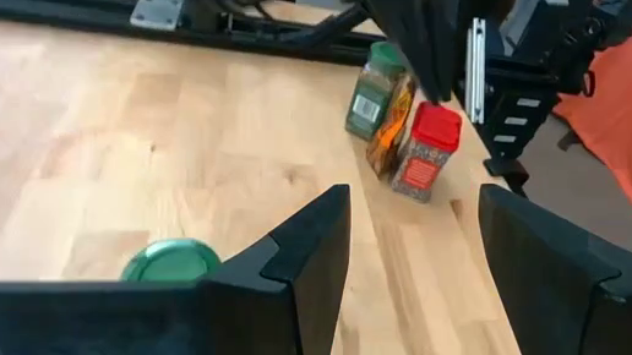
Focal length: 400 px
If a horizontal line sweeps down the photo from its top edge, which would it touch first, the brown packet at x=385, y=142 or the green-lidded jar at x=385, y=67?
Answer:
the green-lidded jar
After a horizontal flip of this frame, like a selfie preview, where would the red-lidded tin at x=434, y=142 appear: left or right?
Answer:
left
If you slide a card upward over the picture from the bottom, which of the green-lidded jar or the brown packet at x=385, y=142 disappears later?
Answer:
the green-lidded jar
